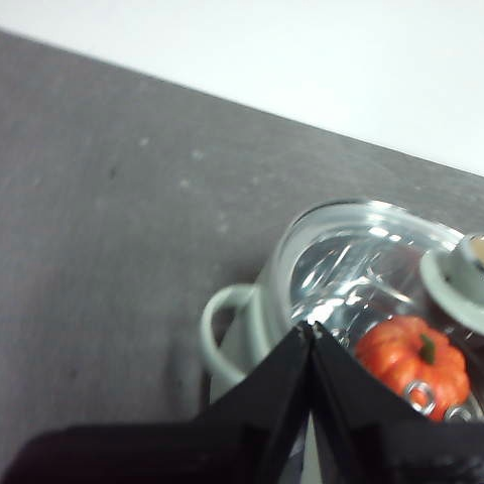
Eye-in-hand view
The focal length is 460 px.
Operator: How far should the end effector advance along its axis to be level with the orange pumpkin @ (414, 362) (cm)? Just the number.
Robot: 15
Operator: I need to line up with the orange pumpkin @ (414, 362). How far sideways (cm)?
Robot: right: 7
